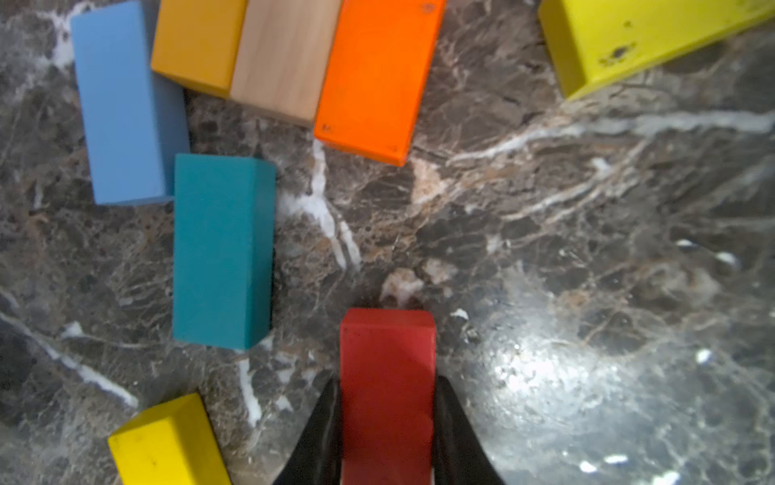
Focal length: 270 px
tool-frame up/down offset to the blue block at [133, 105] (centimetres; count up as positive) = 8.3
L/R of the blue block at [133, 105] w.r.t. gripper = left
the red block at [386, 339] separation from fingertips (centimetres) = 2.5
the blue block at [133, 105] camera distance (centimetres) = 9.1
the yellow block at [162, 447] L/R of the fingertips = left
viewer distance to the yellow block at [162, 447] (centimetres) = 9.7
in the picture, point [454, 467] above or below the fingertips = below
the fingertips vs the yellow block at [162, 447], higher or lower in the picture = higher
